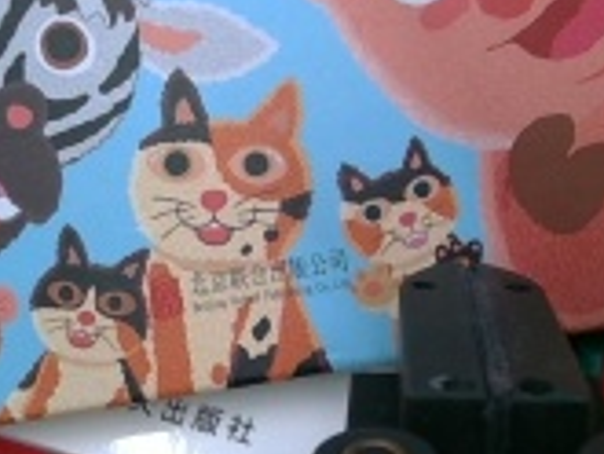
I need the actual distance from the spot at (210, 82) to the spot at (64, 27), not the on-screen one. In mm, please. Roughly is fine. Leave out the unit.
21
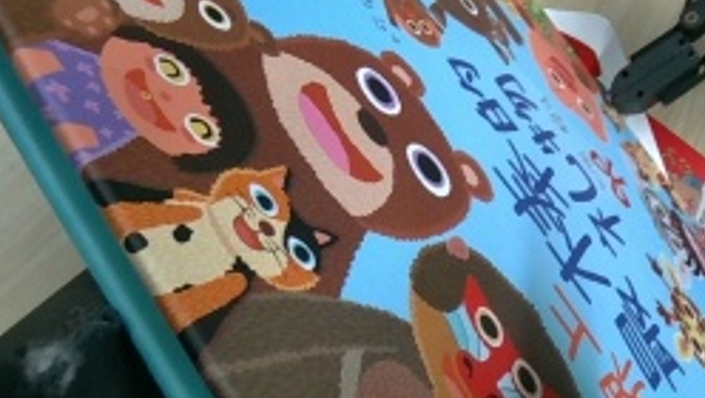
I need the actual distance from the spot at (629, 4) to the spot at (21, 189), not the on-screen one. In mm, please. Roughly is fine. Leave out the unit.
318
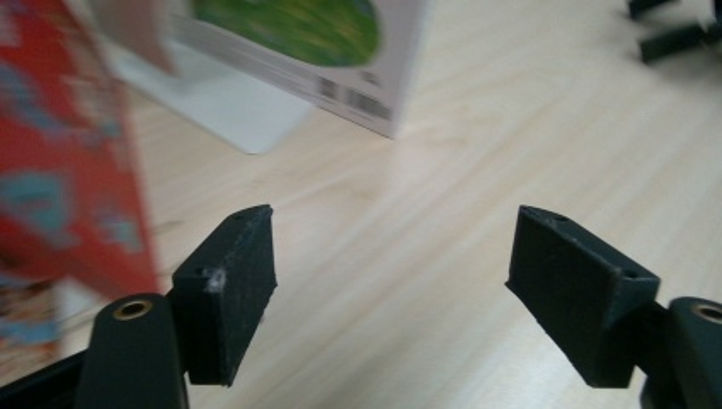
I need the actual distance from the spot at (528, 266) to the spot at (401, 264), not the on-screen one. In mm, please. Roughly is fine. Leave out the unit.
104
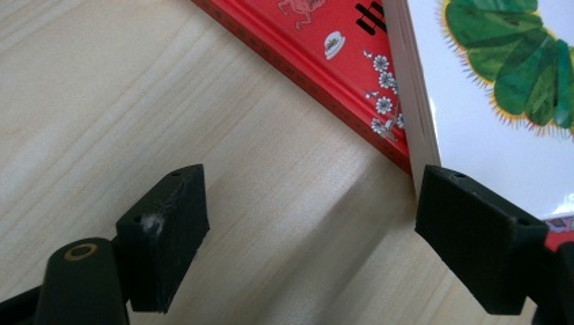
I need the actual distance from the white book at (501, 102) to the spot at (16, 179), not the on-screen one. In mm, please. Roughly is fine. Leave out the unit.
172
